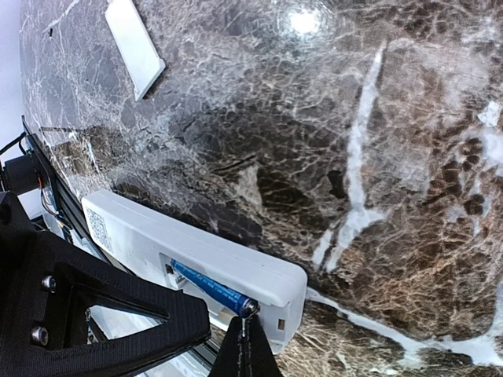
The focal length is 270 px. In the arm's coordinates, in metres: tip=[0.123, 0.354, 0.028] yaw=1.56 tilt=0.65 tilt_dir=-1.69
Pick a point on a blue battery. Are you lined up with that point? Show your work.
Blue battery: at (245, 306)
Going straight down, the gripper lands at: (273, 297)
Offset right in the picture ≈ 0.002 m
Offset up in the picture ≈ 0.013 m (measured in the arm's xy plane; from this camera angle, the point appears below the landing spot)
Picture right, in the arm's axes = (cos(yaw), sin(yaw)) = (cos(1.56), sin(1.56)) = (0.011, 1.000)
Picture up, in the arm's axes = (-sin(yaw), cos(yaw)) = (-1.000, 0.011)
Move = offset right · picture right + offset up · picture up = 0.002 · (0.011, 1.000) + 0.013 · (-1.000, 0.011) = (-0.013, 0.002) m
New position = tip + move = (0.123, 0.354) + (-0.013, 0.002) = (0.110, 0.356) m
Distance to move = √((-0.013)² + 0.002²) = 0.013 m
Lined up (within 0.02 m)? 0.013 < 0.02, so yes
